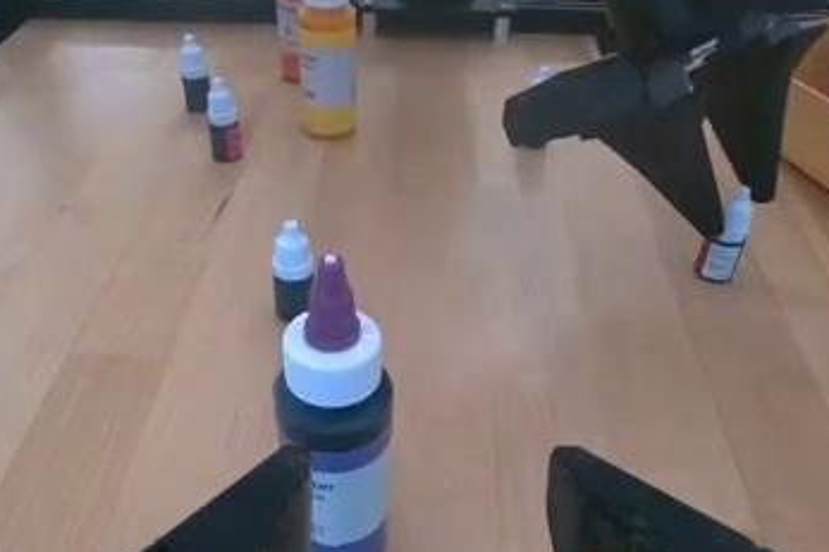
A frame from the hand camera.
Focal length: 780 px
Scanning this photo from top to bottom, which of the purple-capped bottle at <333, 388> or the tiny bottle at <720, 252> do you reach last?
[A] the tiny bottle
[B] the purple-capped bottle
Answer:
[B] the purple-capped bottle
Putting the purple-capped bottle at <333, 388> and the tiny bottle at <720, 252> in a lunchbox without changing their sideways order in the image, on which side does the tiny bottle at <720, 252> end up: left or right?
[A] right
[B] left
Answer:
[A] right
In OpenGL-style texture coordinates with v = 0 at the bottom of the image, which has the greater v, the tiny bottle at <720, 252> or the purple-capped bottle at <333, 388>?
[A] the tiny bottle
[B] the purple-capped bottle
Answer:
[A] the tiny bottle
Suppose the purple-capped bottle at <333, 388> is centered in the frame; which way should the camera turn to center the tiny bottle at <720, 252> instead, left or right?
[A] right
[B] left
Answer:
[A] right
